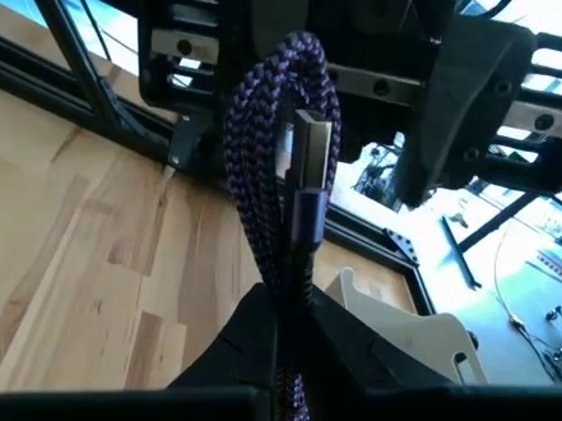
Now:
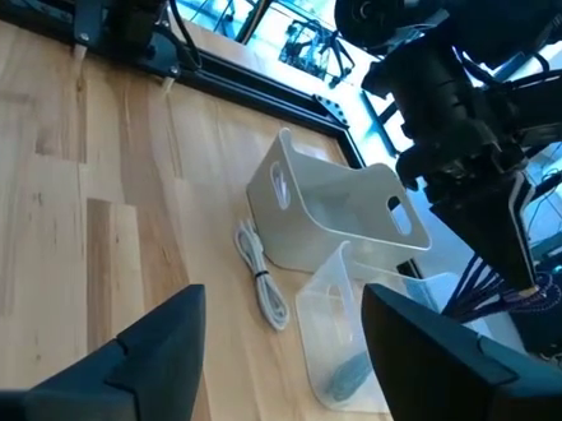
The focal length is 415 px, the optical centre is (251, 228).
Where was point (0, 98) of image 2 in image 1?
[90, 207]
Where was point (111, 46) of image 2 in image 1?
[196, 168]
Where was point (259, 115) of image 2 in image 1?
[326, 244]
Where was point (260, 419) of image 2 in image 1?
out of view
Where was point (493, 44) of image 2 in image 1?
moved
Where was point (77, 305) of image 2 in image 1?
out of view
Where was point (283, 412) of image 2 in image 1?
out of view
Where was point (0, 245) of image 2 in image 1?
[51, 350]
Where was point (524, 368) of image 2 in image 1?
on the gripper
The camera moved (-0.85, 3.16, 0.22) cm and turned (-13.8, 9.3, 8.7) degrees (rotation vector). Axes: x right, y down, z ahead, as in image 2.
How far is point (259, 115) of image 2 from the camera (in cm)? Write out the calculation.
Match in image 1: (326, 244)
Lens distortion: small
With the camera's turn undone = (326, 244) rotated by (13.8, -9.3, -8.7) degrees = (253, 137)
Parallax in y = 137 - 115 = 22 px
Pixels from centre = 137 - 228 = -91 px
Depth = (focal length * move down - pixels from centre * move ahead) / parallax = (415 * 3.16 - (-91) * 0.22) / 22 = (1311.4 - (-20.02)) / 22 = 1331.42 / 22 = 60.5 cm
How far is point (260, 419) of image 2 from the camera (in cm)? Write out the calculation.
Match in image 1: out of view, so can't triangulate
Depth by eye ≈ 32.6 cm
